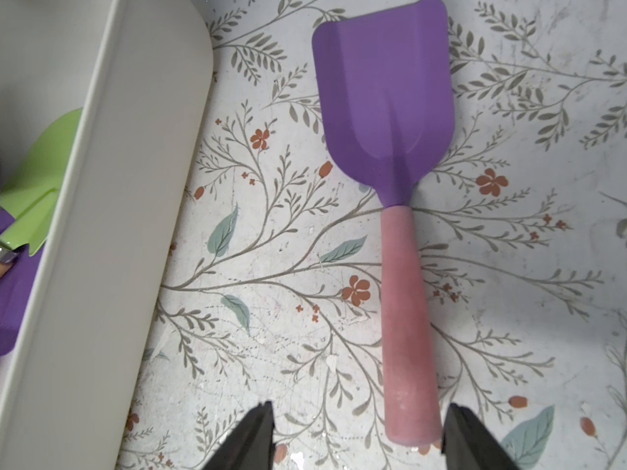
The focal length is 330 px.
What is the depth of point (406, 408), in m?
0.141
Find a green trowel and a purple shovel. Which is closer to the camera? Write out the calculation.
Green trowel: at (32, 188), depth ≈ 22.0 cm
Purple shovel: at (382, 54), depth ≈ 17.7 cm
Comparison: 17.7 < 22.0
Closer: purple shovel
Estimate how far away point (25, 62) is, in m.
0.249
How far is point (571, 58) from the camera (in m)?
0.173
